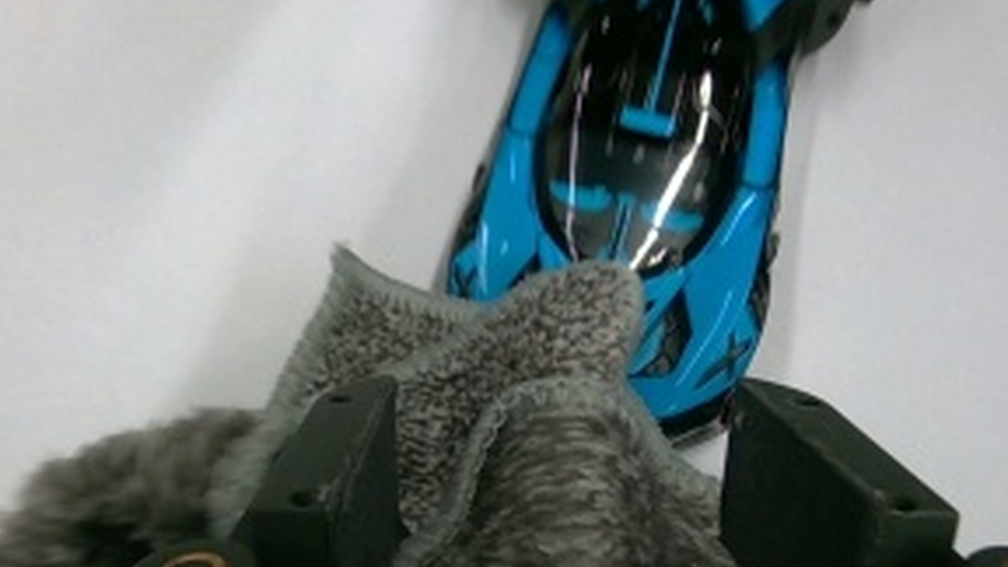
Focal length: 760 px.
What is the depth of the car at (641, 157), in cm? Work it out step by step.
Physical size ≈ 6.5 cm
Opposite edges: (504, 112), (776, 203)
Size in the image = sqrt((776 - 504)^2 + (203 - 112)^2) = 287 px
Depth = focal length * physical size / size in the image = 760 * 6.5 / 287 = 17.2 cm
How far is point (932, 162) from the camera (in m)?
0.200
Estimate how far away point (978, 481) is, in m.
0.168
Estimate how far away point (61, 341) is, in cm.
17.6
